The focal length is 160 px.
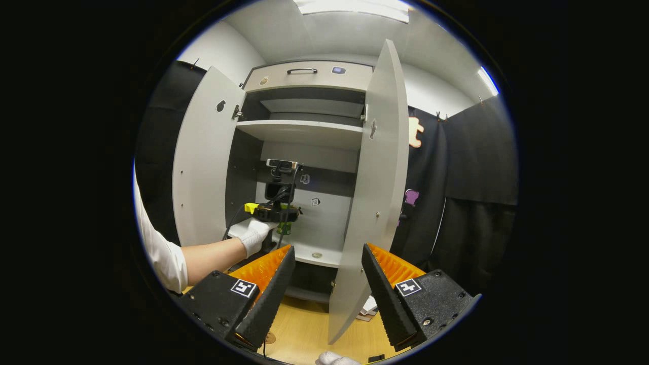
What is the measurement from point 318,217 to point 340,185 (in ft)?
0.69

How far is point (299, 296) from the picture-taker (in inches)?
18.16

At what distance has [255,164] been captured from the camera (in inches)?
28.18

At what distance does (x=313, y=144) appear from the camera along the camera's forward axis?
2.322ft

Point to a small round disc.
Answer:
(317, 255)

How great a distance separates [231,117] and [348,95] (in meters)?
0.45

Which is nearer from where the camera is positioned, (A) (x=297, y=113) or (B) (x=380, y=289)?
(B) (x=380, y=289)

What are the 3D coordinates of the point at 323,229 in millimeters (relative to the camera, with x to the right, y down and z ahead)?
(-8, 200, 767)

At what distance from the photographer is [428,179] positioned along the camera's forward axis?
87.5 centimetres

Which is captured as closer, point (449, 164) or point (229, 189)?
point (229, 189)

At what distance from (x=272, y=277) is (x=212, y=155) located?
50.7cm

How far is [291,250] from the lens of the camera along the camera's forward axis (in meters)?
0.14

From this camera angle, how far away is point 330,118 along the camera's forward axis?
2.247 feet

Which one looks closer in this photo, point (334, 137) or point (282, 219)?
point (282, 219)

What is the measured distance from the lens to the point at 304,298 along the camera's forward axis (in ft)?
1.50

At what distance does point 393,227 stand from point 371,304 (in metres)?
0.52

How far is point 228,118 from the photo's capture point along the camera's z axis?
40.3cm

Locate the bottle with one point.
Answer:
(284, 229)

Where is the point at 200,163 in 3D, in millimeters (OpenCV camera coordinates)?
(-393, -110, 344)
